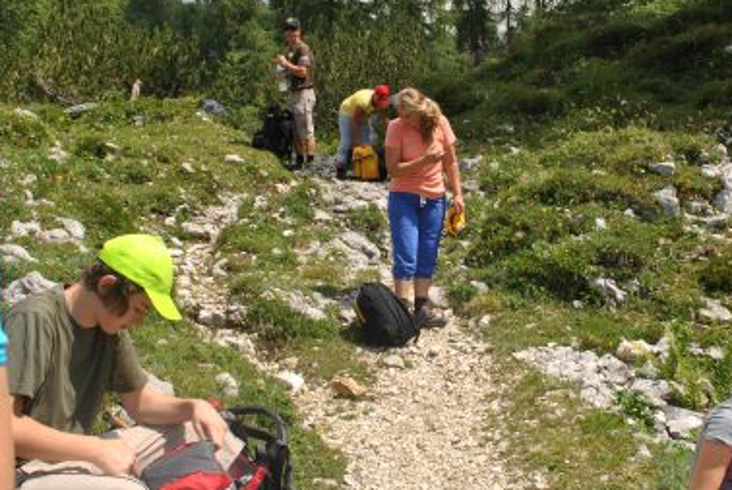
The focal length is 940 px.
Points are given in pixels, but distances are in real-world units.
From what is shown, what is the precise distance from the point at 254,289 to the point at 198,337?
109cm

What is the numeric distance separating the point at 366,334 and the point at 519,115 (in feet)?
27.9

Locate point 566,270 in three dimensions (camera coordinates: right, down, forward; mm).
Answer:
(2109, 265, 9870)

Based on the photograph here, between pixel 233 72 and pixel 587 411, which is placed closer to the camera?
pixel 587 411

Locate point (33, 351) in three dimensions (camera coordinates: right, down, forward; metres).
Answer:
(-1.42, 0.45, 4.17)

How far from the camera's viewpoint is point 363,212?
1241 cm

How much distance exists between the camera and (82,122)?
16543 millimetres

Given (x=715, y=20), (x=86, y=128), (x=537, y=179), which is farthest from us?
(x=715, y=20)

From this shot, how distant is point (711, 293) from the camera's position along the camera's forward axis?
31.8ft

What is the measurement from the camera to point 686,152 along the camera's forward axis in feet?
42.3

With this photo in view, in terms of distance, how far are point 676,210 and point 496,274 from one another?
2.74 m

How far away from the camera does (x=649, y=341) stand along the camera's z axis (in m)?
8.73

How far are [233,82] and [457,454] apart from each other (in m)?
22.2

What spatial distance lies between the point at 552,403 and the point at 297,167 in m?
8.48

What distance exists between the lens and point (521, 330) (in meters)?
9.02

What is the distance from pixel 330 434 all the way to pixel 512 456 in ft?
4.49

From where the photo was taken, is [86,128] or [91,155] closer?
[91,155]

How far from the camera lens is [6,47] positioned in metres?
19.8

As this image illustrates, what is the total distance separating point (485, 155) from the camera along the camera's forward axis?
14720mm

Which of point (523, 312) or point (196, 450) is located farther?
point (523, 312)

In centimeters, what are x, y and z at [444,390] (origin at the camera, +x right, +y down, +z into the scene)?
(67, 123, 812)

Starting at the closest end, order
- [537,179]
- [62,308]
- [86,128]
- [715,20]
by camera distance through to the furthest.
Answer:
[62,308]
[537,179]
[86,128]
[715,20]

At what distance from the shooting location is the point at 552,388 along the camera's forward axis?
773 cm
